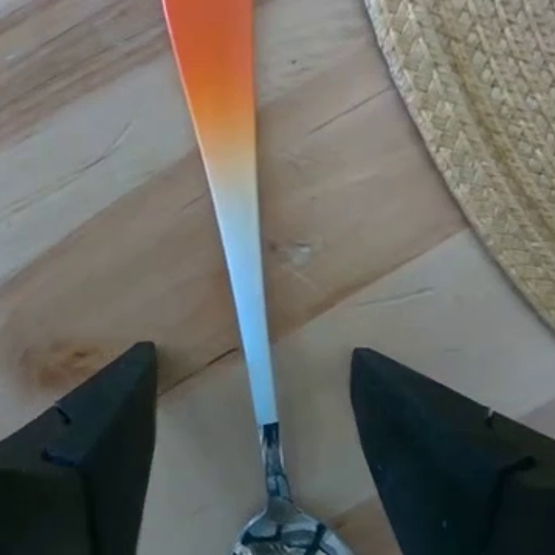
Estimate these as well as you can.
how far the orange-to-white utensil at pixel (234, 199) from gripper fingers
Distance is 37 mm.

